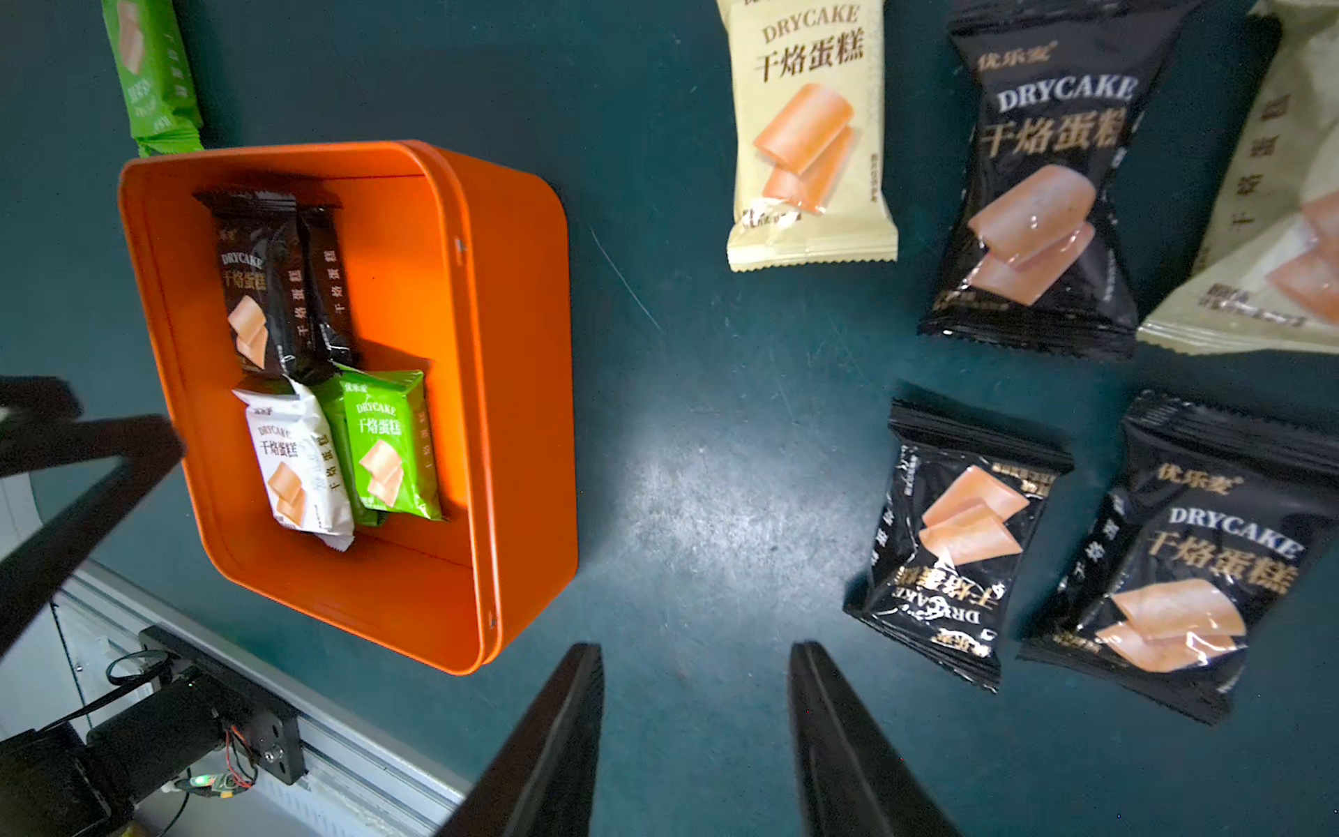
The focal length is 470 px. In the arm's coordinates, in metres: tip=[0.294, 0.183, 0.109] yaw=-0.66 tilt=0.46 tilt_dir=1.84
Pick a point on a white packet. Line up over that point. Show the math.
White packet: pixel (286, 420)
Where the gripper would land: (784, 499)
Error right in the picture ≈ -0.240 m
Error up in the picture ≈ 0.016 m
Picture right, in the arm's axes = (cos(yaw), sin(yaw)) = (cos(-0.66), sin(-0.66)) = (0.790, -0.613)
Picture up, in the arm's axes = (-sin(yaw), cos(yaw)) = (0.613, 0.790)
Move = error right * picture right + error up * picture up = -0.240 * (0.790, -0.613) + 0.016 * (0.613, 0.790) = (-0.180, 0.160) m
Target = tip + move = (0.294, 0.183) + (-0.180, 0.160) = (0.114, 0.343) m
Length of the move = sqrt((-0.180)^2 + 0.160^2) = 0.241 m
Already lined up (within 0.02 m)? 0.241 >= 0.02, so no
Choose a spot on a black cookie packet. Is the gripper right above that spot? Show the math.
Black cookie packet: pixel (253, 213)
Where the gripper would land: (784, 499)
Error right in the picture ≈ -0.248 m
Error up in the picture ≈ 0.109 m
Picture right, in the arm's axes = (cos(yaw), sin(yaw)) = (cos(-0.66), sin(-0.66)) = (0.790, -0.613)
Picture up, in the arm's axes = (-sin(yaw), cos(yaw)) = (0.613, 0.790)
Move = error right * picture right + error up * picture up = -0.248 * (0.790, -0.613) + 0.109 * (0.613, 0.790) = (-0.129, 0.238) m
Target = tip + move = (0.294, 0.183) + (-0.129, 0.238) = (0.165, 0.421) m
Length of the move = sqrt((-0.129)^2 + 0.238^2) = 0.271 m
Lined up (within 0.02 m)? 0.271 >= 0.02, so no
